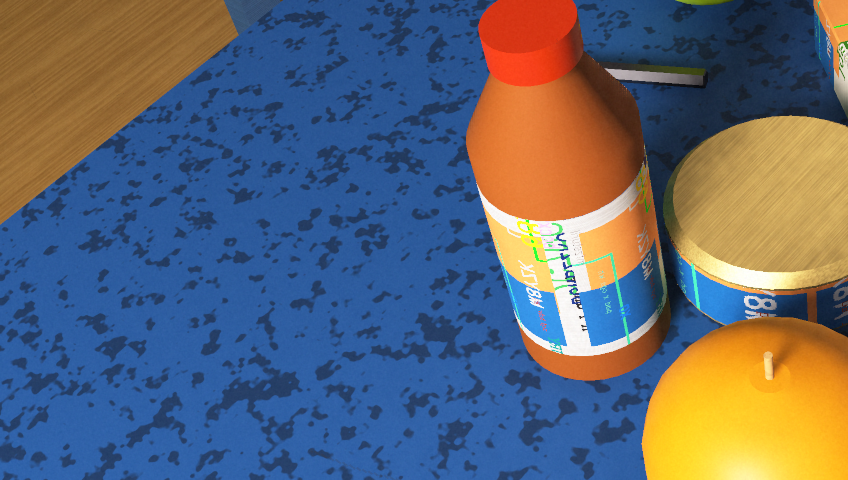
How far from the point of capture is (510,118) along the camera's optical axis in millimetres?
409

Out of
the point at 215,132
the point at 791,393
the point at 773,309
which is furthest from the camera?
the point at 215,132

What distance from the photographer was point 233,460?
0.498 m

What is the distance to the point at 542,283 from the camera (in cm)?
44.9

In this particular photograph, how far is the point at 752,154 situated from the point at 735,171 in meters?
0.010

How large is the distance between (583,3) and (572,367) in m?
0.218

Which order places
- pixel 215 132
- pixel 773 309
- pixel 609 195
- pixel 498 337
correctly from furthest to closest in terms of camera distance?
1. pixel 215 132
2. pixel 498 337
3. pixel 773 309
4. pixel 609 195

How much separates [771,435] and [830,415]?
1.7 cm

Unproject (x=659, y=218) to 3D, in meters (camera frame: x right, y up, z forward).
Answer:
(0.093, 0.009, 0.529)

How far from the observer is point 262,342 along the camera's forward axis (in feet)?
1.753

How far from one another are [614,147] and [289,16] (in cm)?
30.6

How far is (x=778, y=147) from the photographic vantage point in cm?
49.2

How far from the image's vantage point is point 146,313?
561 millimetres

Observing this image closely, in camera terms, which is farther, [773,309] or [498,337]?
[498,337]

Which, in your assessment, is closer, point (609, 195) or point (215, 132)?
point (609, 195)

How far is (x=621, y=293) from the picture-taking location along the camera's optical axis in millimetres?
453

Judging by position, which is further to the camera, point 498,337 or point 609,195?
point 498,337

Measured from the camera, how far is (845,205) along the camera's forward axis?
46.6 centimetres

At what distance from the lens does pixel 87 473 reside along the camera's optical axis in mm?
510

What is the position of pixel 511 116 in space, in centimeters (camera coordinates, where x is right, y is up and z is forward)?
(2.7, 3.8, 40.9)

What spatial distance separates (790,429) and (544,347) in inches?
4.93

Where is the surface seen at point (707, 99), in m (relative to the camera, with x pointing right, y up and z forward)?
(0.120, 0.060, 0.568)

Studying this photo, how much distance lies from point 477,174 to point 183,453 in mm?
167
